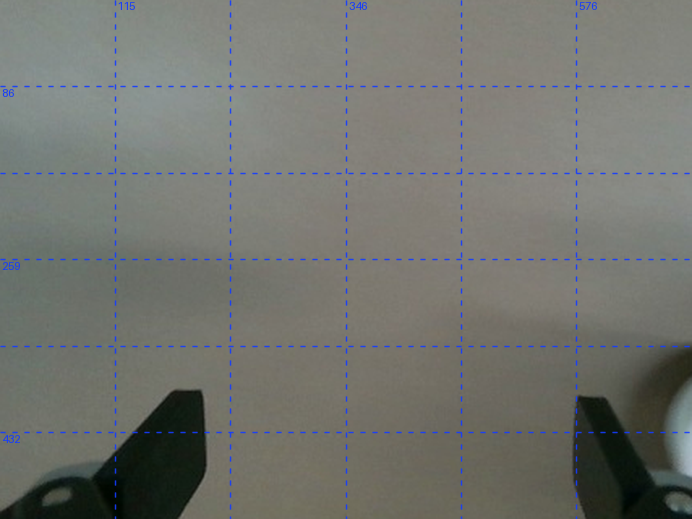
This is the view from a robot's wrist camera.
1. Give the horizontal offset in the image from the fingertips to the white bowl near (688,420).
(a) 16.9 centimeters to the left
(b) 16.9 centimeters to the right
(b) 16.9 centimeters to the right
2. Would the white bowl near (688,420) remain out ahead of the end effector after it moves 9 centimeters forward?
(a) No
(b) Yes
(b) Yes
